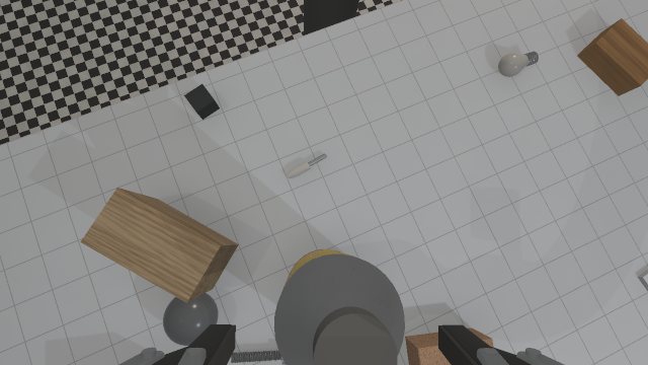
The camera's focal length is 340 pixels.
The ball at [189, 318] and the block at [160, 244]: distance?
Options: 0.043 metres | 0.060 metres
0.060 metres
Is the bulb at [516, 63] or is the ball at [189, 318] the farther one from the camera?
Options: the bulb | the ball
the bulb
Range to the block at [160, 244]?
Options: 0.161 metres | 0.227 metres
0.227 metres
